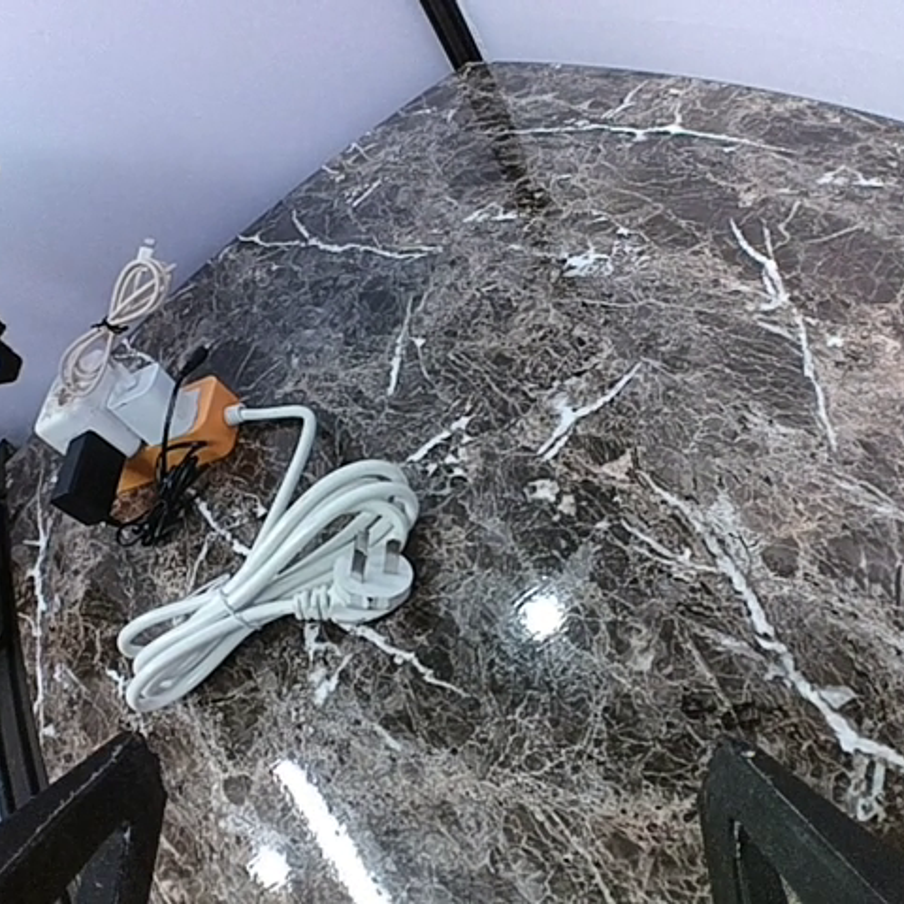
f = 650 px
Would turning the camera right reduce the error in centring the orange socket strip?
A) yes B) no
B
In pixel coordinates with the origin at the top-left and y increasing downward, which has the larger y value: the orange socket strip or the plug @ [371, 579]?
A) the orange socket strip B) the plug
B
Always grabbing the leftmost remaining item in view, which of the plug or the orange socket strip gets picked second?
A) the orange socket strip B) the plug
B
If a depth cutoff kept only the closer of the plug and the orange socket strip, would the plug be cut out?
A) no B) yes
A
